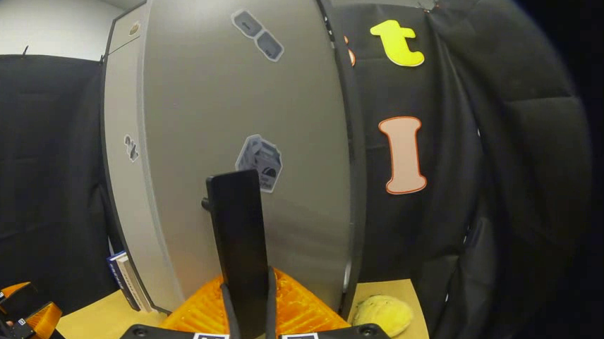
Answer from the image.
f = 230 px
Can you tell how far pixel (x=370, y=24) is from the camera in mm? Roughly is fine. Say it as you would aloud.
Two hundred thirty millimetres
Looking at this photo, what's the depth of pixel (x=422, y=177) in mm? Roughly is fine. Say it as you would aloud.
Two hundred thirty-eight millimetres
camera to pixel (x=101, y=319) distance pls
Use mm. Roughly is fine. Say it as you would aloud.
One hundred thirteen millimetres
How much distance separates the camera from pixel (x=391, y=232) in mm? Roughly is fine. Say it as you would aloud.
Two hundred fifty millimetres
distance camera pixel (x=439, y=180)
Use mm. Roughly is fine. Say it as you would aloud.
Two hundred thirty-five millimetres
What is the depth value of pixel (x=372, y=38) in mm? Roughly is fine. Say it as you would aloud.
Two hundred thirty-one millimetres
